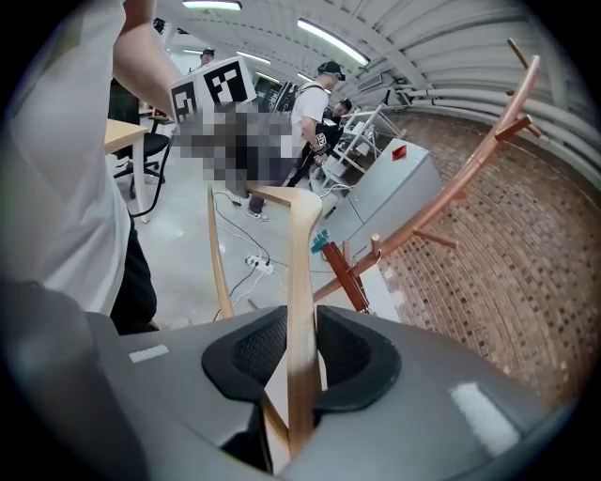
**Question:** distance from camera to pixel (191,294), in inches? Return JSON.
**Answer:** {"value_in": 29.4}

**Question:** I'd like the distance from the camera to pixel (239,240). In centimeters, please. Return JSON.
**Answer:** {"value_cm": 124.9}

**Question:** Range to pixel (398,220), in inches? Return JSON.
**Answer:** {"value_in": 51.1}

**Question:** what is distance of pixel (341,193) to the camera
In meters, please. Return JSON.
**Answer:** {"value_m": 2.722}

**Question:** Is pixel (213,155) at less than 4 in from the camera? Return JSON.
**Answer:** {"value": false}

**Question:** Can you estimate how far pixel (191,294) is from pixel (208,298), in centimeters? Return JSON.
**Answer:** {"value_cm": 11.6}

